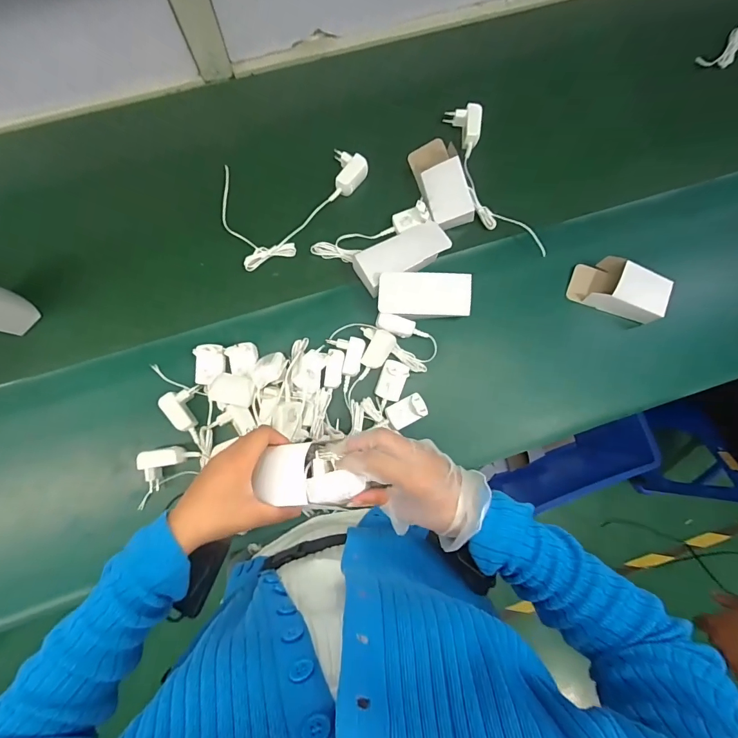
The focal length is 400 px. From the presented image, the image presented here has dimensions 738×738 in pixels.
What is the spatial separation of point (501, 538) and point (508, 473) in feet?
3.420

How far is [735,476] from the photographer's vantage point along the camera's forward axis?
1.037m

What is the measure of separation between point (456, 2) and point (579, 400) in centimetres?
74.5

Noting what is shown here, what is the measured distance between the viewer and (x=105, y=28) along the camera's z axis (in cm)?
60.2

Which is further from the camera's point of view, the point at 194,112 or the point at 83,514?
the point at 194,112

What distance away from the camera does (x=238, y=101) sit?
0.691 m

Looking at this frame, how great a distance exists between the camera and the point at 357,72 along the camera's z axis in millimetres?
729

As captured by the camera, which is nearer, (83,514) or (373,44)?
(83,514)

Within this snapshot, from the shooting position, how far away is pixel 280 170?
759 millimetres

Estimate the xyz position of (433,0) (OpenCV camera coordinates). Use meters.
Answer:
(0.115, -0.663, 0.719)

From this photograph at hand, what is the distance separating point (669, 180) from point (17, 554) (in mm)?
1251

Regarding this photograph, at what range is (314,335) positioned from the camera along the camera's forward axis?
25.34 inches

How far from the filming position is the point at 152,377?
0.606 meters

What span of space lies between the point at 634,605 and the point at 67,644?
0.455m

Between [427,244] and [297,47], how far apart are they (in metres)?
0.433

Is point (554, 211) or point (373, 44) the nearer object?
point (373, 44)

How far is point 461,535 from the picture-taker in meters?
0.353

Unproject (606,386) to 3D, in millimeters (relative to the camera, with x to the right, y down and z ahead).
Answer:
(409, 31, 690)

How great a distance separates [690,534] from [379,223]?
5.286ft

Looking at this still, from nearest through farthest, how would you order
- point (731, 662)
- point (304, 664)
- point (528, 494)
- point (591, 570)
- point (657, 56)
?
point (304, 664) < point (591, 570) < point (731, 662) < point (657, 56) < point (528, 494)

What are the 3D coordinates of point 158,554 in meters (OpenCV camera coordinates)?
(-0.176, 0.156, 0.335)

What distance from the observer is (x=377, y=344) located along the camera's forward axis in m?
0.612

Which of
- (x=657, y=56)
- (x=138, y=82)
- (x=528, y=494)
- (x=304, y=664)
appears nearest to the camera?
(x=304, y=664)
